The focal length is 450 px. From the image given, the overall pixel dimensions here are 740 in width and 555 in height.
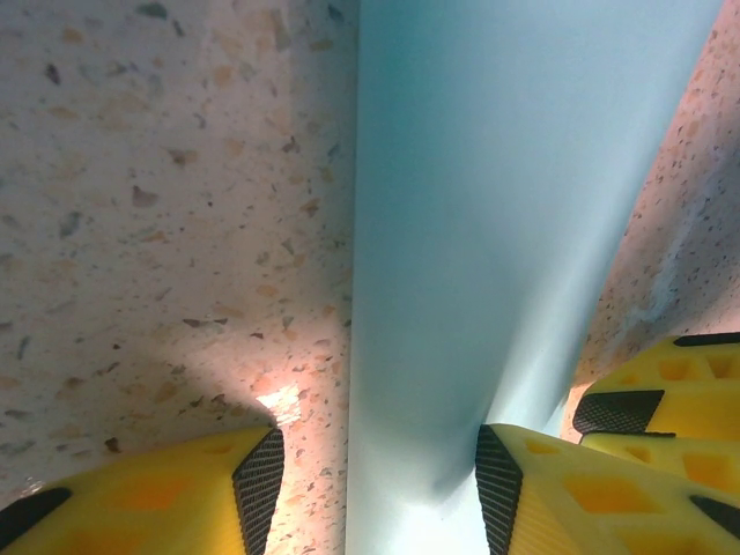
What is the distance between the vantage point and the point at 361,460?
0.348 feet

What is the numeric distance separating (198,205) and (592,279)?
0.336 feet

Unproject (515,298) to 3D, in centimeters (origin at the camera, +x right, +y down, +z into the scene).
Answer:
(3.3, 0.5, 10.4)

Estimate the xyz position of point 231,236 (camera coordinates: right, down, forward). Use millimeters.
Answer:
(-20, -6, 67)

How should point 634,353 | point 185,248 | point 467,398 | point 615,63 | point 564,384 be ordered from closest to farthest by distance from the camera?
point 185,248 → point 615,63 → point 467,398 → point 564,384 → point 634,353

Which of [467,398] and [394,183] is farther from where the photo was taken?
[467,398]

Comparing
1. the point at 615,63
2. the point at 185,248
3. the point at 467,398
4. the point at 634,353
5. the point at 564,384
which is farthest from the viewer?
the point at 634,353

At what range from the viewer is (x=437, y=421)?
107mm

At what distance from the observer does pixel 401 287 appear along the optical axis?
0.275 ft

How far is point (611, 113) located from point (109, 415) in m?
0.109

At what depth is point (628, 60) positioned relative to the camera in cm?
8.8

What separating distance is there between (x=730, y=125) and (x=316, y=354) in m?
0.126

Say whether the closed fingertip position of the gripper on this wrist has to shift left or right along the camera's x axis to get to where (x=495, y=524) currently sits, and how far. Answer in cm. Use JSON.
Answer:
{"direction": "right", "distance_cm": 2.2}

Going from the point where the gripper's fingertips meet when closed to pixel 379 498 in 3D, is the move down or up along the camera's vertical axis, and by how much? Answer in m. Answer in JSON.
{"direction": "down", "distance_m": 0.022}

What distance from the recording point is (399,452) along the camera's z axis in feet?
0.349

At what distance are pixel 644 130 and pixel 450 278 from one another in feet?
0.191

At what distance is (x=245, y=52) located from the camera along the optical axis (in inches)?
2.20

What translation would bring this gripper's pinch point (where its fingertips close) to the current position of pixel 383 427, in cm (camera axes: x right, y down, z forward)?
(0.2, -0.1, 0.8)

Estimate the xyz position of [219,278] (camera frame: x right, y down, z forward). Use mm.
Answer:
(-23, 0, 69)

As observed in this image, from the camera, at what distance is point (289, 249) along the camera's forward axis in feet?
0.237

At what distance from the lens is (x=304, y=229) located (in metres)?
0.072

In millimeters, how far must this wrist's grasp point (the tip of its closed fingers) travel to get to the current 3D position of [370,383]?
12

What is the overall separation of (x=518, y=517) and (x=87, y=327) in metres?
0.070

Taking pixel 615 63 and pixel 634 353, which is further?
pixel 634 353

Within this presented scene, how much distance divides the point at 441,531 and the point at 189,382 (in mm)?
96

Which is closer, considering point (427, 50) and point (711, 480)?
point (427, 50)

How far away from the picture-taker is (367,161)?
0.070 m
